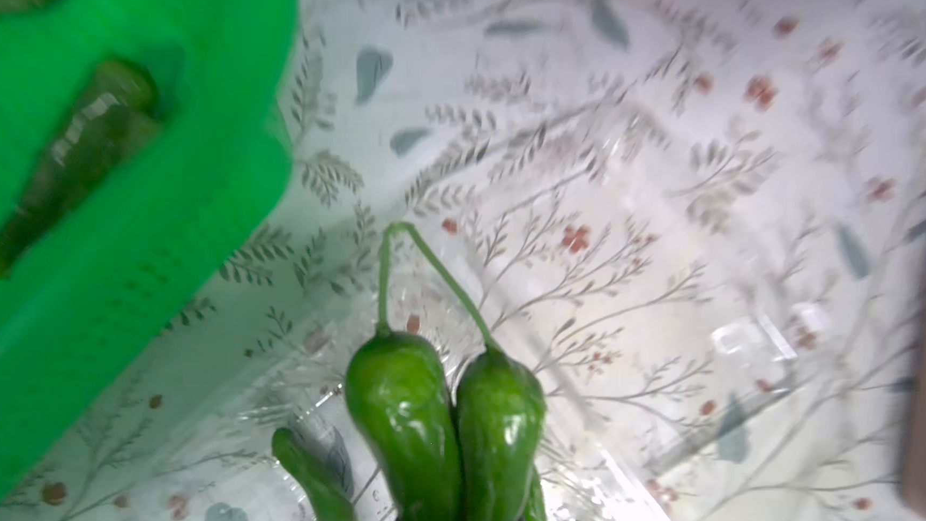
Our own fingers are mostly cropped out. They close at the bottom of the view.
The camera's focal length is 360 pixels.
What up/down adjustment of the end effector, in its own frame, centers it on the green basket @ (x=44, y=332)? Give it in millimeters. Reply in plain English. Move the gripper 46 mm up.
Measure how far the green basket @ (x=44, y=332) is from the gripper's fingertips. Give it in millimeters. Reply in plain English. The gap is 109 mm.
